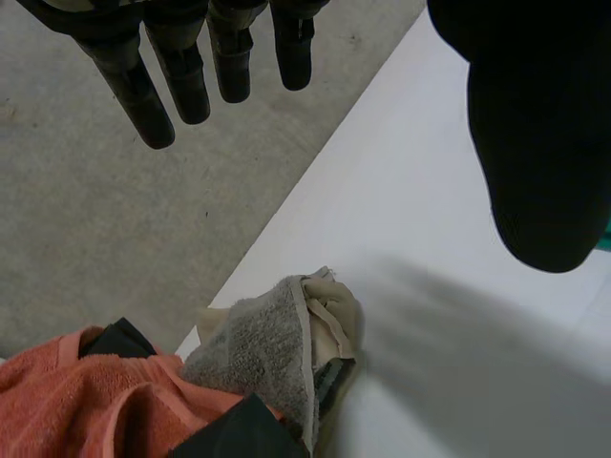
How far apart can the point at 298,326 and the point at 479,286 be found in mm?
127

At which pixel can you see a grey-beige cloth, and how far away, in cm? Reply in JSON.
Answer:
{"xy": [272, 348], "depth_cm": 25.8}

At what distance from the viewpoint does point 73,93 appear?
54.8cm

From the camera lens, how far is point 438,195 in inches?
13.64

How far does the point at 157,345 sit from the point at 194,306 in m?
0.093

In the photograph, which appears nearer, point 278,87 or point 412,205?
point 412,205

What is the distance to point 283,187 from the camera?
0.693 m

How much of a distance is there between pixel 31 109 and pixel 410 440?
628mm

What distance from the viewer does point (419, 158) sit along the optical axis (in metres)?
0.409

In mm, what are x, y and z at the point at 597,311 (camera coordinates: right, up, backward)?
(150, -41, -192)

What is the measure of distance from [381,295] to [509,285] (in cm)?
11.1

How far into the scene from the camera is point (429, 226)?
332mm

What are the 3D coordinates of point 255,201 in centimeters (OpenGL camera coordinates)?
(-9.2, 5.5, -67.9)

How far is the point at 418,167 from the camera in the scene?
40.1 cm

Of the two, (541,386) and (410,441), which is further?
(410,441)

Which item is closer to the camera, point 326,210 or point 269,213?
point 326,210

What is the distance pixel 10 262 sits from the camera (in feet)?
1.824

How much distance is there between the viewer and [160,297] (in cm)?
64.7
